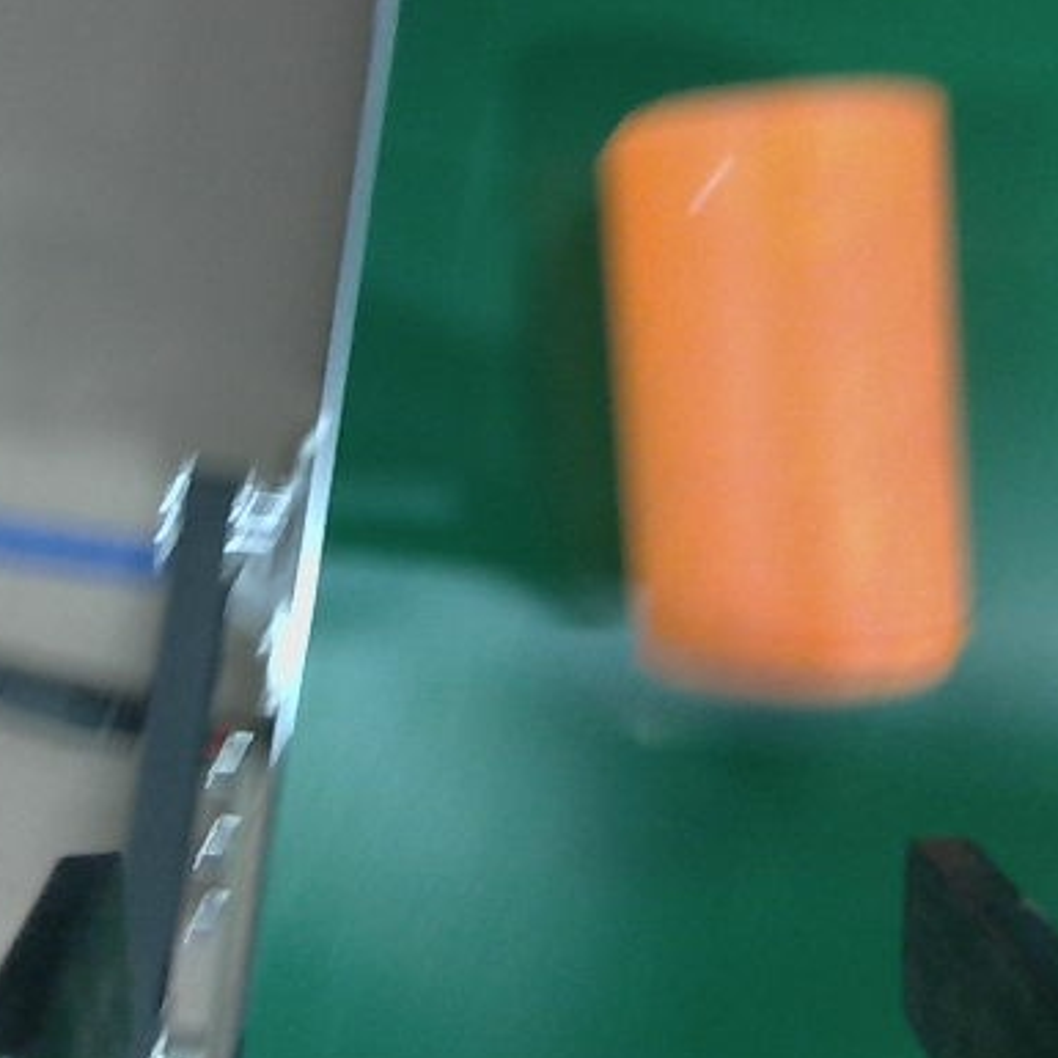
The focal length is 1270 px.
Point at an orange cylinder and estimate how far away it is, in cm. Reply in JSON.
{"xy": [773, 215], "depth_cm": 17.1}
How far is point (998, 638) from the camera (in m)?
0.205
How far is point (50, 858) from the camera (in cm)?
28.1
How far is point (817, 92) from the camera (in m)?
0.197
